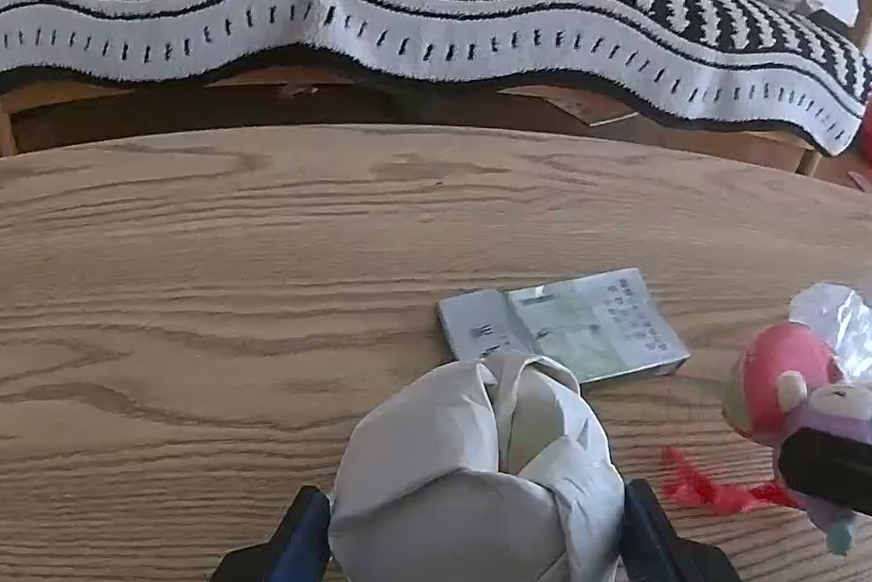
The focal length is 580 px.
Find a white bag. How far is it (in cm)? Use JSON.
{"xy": [478, 487], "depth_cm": 9.4}
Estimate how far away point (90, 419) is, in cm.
19.3
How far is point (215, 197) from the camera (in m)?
0.290
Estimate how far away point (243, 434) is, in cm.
20.3
